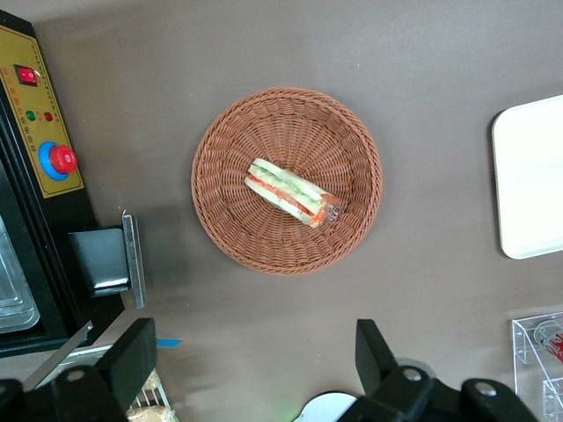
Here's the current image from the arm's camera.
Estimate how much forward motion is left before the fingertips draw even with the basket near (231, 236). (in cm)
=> Something like 40.2 cm.
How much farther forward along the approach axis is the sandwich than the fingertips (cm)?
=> 33.2 cm or so.
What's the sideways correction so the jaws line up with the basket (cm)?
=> That's 7.2 cm left.
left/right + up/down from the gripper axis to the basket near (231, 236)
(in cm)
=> Go 7.2 cm left and 5.0 cm down.
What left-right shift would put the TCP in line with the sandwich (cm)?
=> From here, 2.4 cm right.
